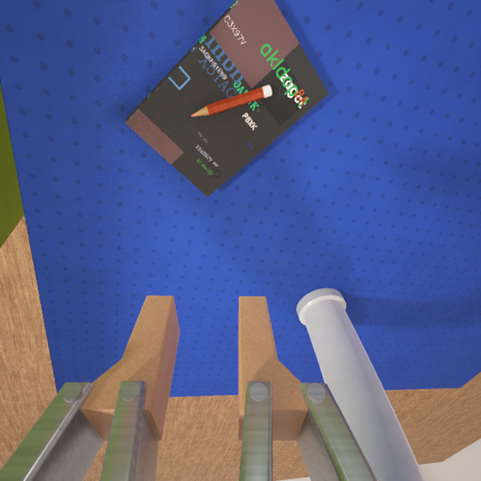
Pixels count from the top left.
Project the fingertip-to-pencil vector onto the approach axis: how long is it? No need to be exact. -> 26 centimeters.
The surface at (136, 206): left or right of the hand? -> Left.
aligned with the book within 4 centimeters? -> Yes.
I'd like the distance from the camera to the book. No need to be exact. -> 30 centimeters.
